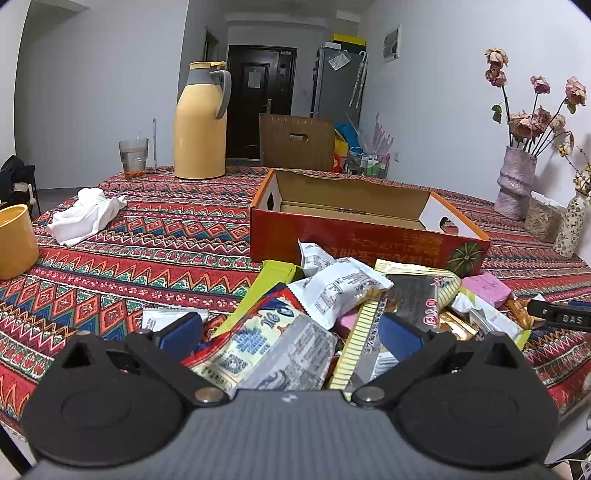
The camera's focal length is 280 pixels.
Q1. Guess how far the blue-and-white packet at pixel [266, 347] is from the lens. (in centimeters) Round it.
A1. Around 18 centimeters.

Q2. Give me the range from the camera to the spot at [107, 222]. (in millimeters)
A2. Around 384 millimeters.

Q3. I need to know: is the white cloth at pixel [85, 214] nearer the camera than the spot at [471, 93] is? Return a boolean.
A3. True

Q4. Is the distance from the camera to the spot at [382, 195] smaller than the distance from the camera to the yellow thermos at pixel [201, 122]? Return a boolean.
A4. True

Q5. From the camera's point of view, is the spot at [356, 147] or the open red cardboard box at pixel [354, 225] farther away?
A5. The spot at [356, 147].

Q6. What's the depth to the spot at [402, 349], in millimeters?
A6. Around 111 millimeters.

